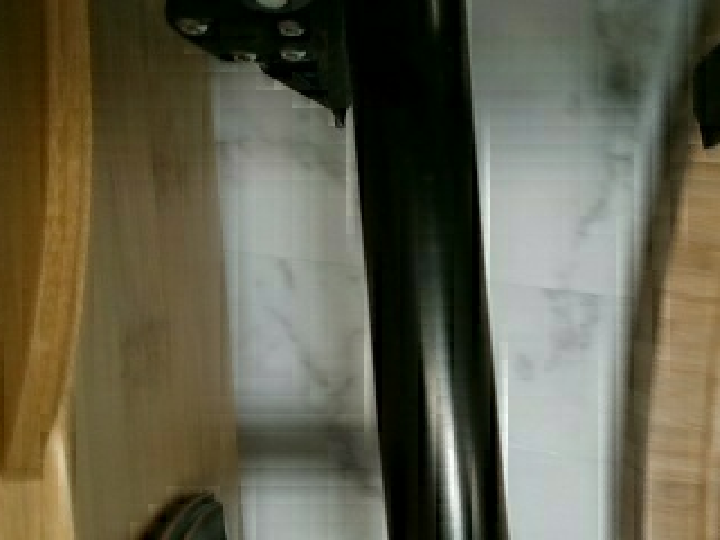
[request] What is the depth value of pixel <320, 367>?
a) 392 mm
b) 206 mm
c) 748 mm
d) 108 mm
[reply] b
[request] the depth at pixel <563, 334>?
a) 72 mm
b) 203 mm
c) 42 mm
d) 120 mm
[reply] b
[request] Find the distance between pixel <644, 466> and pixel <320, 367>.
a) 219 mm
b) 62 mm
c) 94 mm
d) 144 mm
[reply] c
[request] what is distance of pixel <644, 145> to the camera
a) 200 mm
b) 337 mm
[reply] a
